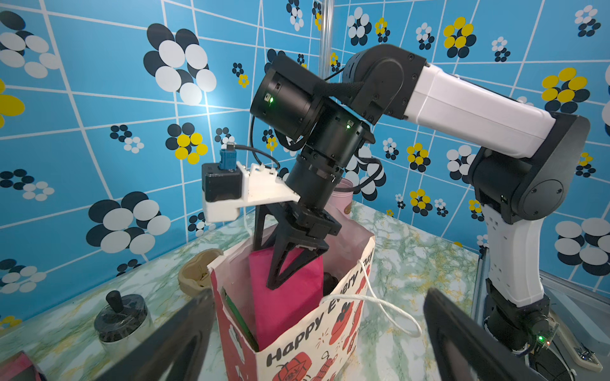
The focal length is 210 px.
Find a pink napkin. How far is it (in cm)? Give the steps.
Position in the image: (282, 306)
Opposite edges: (253, 300), (322, 293)
Size in the image = √((322 − 253)² + (300 − 293)²) = 69 px
Real size ≈ 8.9 cm
Distance = focal length × real size / size in the image = 210 × 8.9 / 69 = 27.1 cm
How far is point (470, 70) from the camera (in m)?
0.629
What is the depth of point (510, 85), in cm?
58.2
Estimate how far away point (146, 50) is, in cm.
48.3
